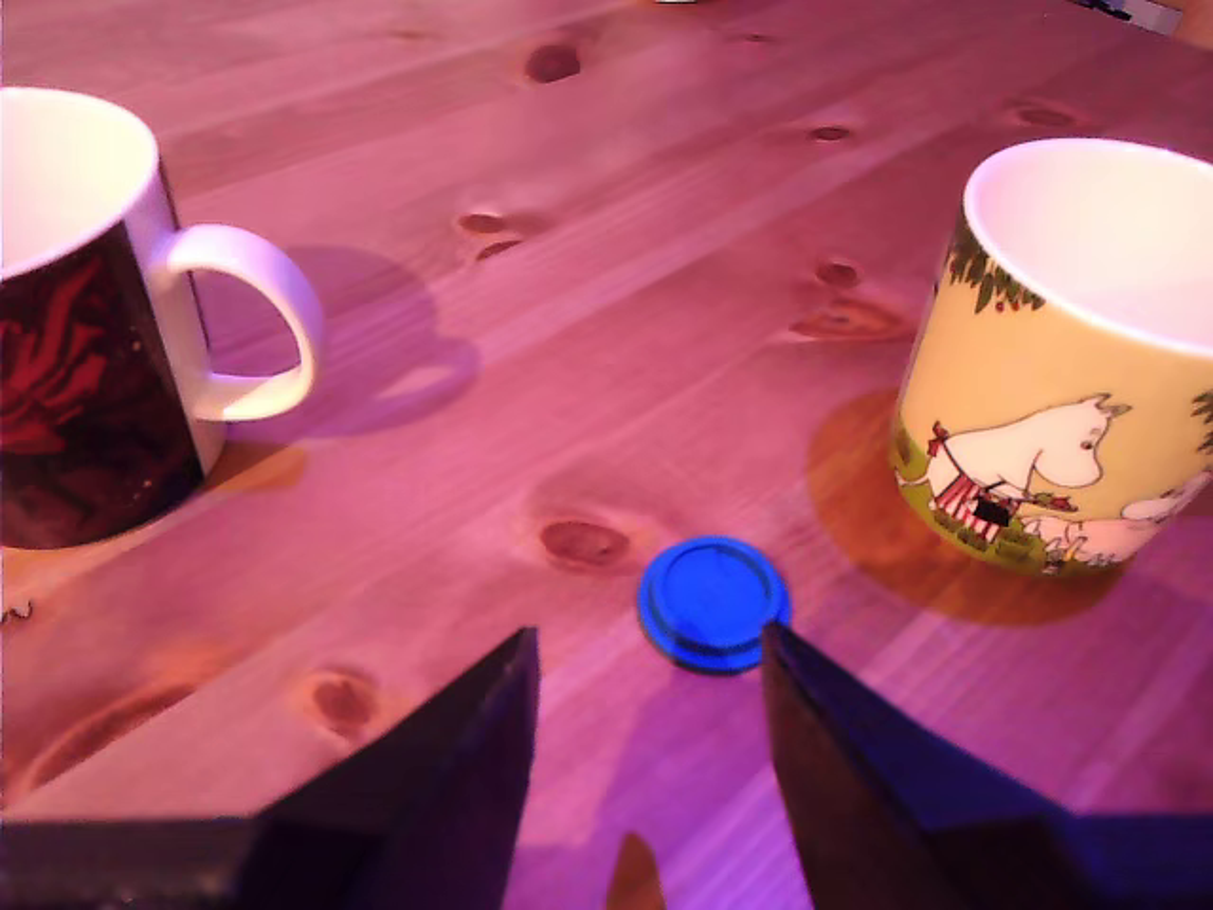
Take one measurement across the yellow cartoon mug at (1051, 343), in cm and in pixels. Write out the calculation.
Real size ≈ 10.4 cm
Edges: (1051, 141), (1051, 575)
Size in pixels = 575 - 141 = 434 px
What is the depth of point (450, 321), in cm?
27.3
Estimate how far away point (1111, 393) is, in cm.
17.0
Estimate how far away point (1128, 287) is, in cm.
21.7
